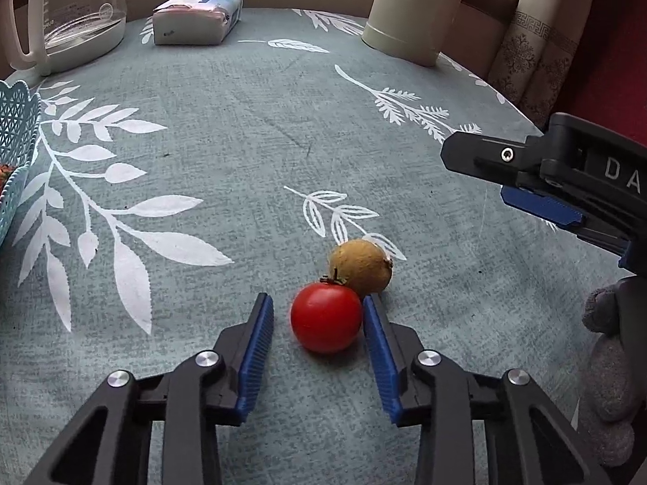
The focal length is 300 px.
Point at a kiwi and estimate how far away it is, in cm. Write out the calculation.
Location: (361, 266)
Endpoints: (335, 248), (388, 284)
Span in the image = sqrt((388 - 335)^2 + (284 - 248)^2) = 64 px
Real span: about 2.9 cm
Depth = focal length * real span / span in the image = 300 * 2.9 / 64 = 13.6 cm
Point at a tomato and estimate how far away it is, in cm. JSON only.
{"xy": [326, 317], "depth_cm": 10.9}
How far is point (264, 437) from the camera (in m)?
0.091
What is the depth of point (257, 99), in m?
0.229
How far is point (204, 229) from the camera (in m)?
0.147
